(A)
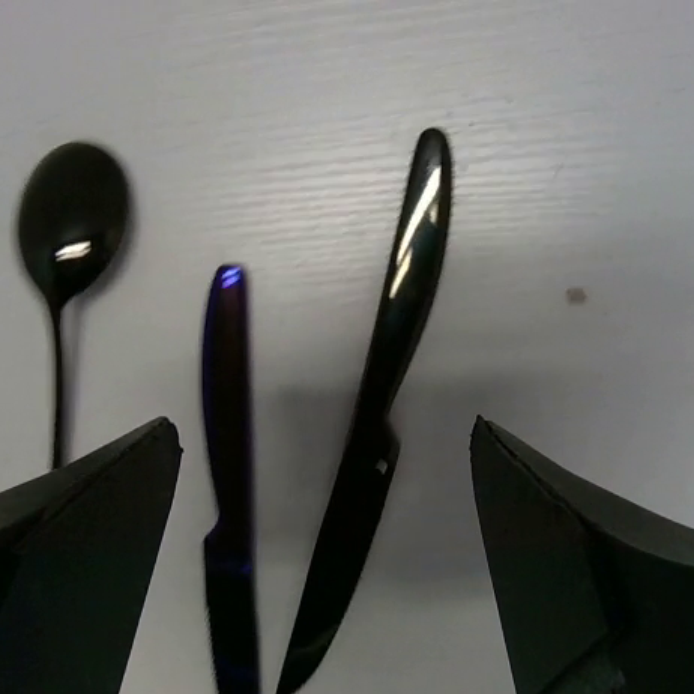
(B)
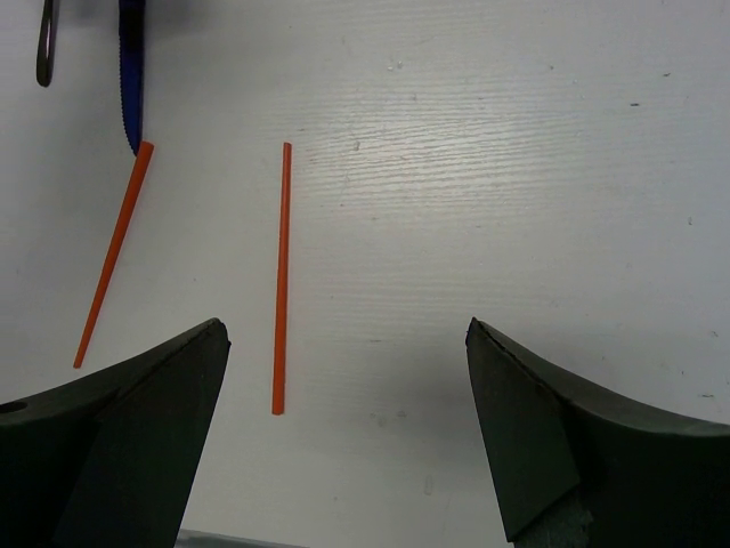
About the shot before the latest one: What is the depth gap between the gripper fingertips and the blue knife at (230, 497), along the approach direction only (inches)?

About 0.8in.

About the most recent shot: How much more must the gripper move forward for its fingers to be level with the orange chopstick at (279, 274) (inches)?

Close to 4.5in.

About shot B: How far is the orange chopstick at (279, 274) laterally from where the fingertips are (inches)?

About 2.1in left.

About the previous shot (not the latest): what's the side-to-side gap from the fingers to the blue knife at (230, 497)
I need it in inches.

Close to 1.5in left.

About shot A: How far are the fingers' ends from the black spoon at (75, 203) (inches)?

roughly 4.8in

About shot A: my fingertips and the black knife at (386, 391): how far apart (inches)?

2.2in in a straight line.

